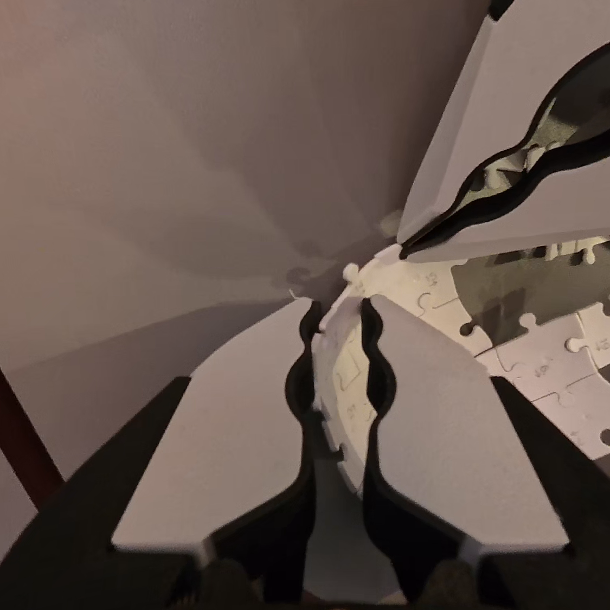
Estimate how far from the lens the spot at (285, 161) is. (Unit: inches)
5.4 inches.
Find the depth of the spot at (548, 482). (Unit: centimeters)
6.6 centimeters.
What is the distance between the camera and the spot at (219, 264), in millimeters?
136 millimeters.
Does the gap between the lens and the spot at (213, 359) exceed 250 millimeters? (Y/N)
N.
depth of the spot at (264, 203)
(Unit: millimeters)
137 millimeters.
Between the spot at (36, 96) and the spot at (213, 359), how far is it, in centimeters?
7.9 centimeters.
